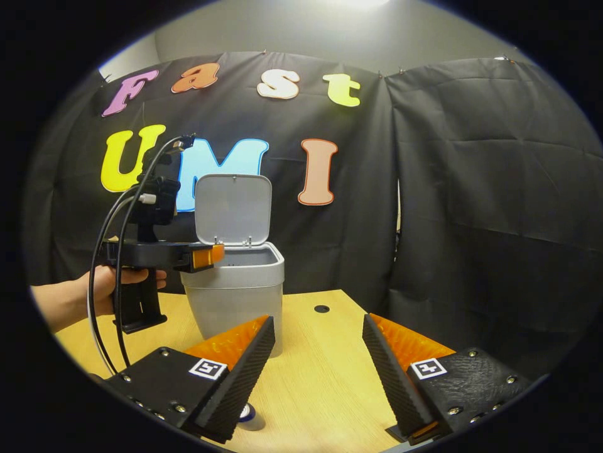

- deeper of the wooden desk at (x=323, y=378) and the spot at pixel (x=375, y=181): spot at pixel (x=375, y=181)
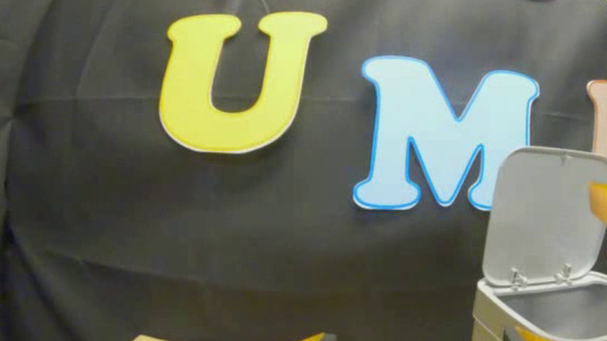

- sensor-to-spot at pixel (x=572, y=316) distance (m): 0.36
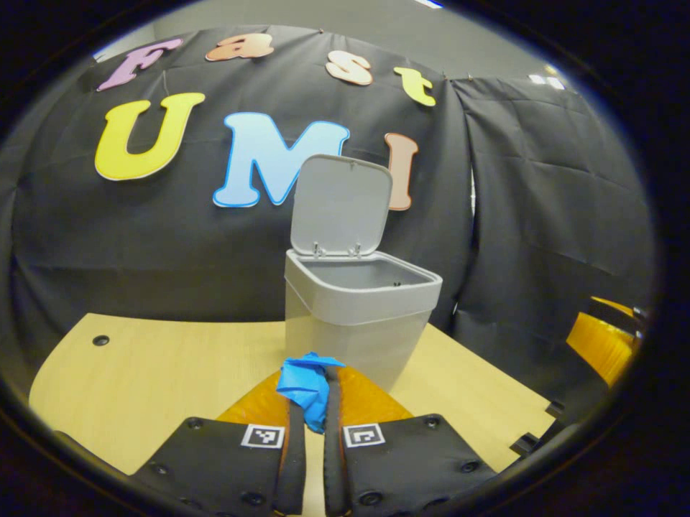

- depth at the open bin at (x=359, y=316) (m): 0.27
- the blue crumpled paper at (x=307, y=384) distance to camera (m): 0.09
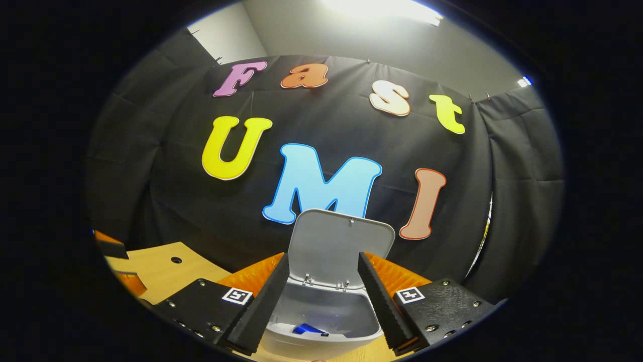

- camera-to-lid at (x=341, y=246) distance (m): 0.26
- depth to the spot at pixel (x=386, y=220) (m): 0.49
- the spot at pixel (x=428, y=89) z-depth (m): 0.55
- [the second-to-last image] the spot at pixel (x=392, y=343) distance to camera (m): 0.32
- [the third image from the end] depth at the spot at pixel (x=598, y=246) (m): 0.38
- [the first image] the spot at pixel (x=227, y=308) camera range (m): 0.31
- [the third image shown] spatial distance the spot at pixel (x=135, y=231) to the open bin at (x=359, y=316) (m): 0.63
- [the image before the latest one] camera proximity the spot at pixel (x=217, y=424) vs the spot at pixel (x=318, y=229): spot at pixel (x=217, y=424)
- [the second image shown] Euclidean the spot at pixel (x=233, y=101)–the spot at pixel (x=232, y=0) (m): 0.27
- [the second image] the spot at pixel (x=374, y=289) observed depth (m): 0.66
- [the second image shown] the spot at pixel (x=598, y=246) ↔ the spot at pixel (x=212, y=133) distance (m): 0.71
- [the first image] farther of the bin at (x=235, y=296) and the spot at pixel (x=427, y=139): spot at pixel (x=427, y=139)
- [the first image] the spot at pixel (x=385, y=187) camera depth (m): 0.79
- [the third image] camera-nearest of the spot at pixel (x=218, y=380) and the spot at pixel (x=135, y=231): spot at pixel (x=218, y=380)
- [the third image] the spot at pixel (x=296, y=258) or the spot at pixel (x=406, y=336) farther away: spot at pixel (x=296, y=258)
